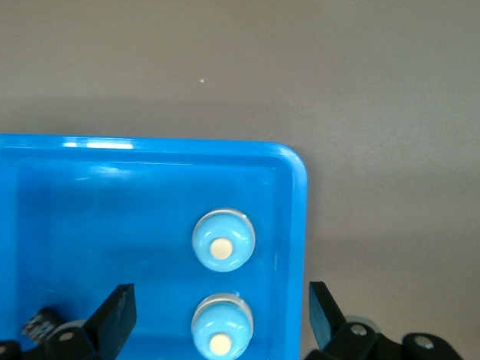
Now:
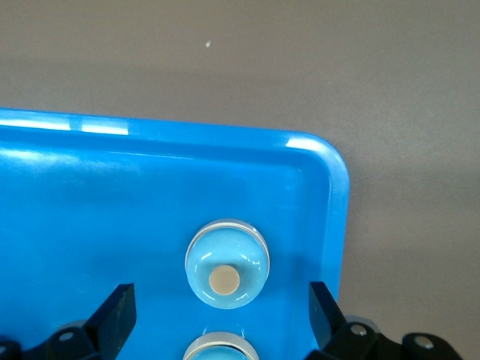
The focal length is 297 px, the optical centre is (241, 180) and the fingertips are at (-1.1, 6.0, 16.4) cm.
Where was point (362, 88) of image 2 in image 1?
[316, 107]
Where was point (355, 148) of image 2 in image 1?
[314, 151]
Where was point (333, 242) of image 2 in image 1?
[298, 220]
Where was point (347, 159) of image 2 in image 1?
[308, 160]
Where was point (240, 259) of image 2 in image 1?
[232, 235]
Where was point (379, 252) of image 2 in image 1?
[336, 228]
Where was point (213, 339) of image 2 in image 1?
[216, 297]
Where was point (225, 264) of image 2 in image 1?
[221, 238]
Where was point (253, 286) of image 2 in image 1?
[243, 254]
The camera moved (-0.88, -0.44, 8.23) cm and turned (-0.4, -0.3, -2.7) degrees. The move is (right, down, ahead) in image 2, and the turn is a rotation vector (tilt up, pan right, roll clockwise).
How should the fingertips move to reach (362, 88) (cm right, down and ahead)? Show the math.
Match in image 1: (316, 107)
Lens distortion: small
Without the rotation = (316, 107) rotated by (0.4, 0.3, 2.7) degrees = (321, 108)
Shift in x = 321 - 362 = -41 px
Pixels from centre = 321 - 241 = 80 px
Depth = (focal length · move right - pixels from centre · move ahead) / shift = (297 · (-0.88) - 80 · 8.23) / (-41) = (-261.36 - 658.4) / (-41) = -919.76 / (-41) = 22.4 cm
Right of the camera = (x - centre x) · depth / focal length = (362 - 241) · 22.4 / 297 = 9.1 cm
Down from the camera = (y - centre y) · depth / focal length = (88 - 180) · 22.4 / 297 = -6.9 cm
From the fingertips = (right, down, depth) - fingertips = (9.1, -6.9, 22.4) - (-1.1, 6.0, 16.4) = (10.2, -12.9, 6.0) cm
Between the fingers? no
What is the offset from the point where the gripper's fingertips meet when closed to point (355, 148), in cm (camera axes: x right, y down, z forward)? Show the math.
Match in image 1: (314, 151)
Lens distortion: small
Without the rotation = (314, 151) rotated by (0.4, 0.3, 2.7) degrees = (317, 152)
Shift in x = 317 - 355 = -38 px
Pixels from centre = 317 - 241 = 76 px
Depth = (focal length · move right - pixels from centre · move ahead) / shift = (297 · (-0.88) - 76 · 8.23) / (-38) = (-261.36 - 625.48) / (-38) = -886.84 / (-38) = 23.3 cm
Right of the camera ≈ 9.1 cm
Down from the camera ≈ -2.5 cm
From the fingertips = (right, down, depth) - fingertips = (9.1, -2.5, 23.3) - (-1.1, 6.0, 16.4) = (10.2, -8.5, 6.9) cm
Between the fingers? no
